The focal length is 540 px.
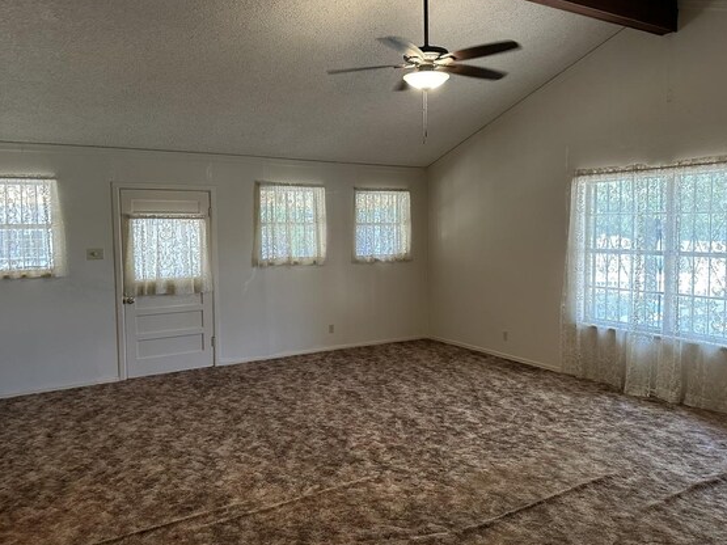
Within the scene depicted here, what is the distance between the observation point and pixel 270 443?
12.7 ft

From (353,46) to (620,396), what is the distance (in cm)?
376

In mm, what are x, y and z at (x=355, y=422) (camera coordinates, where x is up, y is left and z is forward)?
(-1170, 60, 4240)

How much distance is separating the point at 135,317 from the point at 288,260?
5.80 feet

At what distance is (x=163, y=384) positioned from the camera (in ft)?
17.9

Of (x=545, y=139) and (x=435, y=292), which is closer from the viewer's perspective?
(x=545, y=139)

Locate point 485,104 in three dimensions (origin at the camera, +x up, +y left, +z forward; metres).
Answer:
(1.81, -1.31, 5.75)

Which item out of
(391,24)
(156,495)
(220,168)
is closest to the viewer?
(156,495)

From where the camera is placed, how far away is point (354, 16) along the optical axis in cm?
392

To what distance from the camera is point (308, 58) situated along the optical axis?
14.3 feet

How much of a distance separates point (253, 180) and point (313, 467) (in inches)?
146

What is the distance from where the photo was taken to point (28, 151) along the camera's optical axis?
16.8 feet

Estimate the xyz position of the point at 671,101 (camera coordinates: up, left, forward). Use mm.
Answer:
(1451, -2614, 4492)

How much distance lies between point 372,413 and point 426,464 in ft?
3.46

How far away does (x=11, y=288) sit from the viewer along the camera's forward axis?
5102 mm

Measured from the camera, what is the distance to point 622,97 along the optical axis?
486 centimetres

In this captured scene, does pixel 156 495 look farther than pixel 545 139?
No

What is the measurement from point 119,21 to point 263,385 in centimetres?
332

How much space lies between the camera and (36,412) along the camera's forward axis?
467 centimetres

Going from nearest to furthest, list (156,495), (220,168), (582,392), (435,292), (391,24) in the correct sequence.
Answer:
1. (156,495)
2. (391,24)
3. (582,392)
4. (220,168)
5. (435,292)

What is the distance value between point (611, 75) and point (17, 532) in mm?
5558

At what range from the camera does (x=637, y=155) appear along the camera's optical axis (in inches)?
187

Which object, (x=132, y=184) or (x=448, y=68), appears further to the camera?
(x=132, y=184)
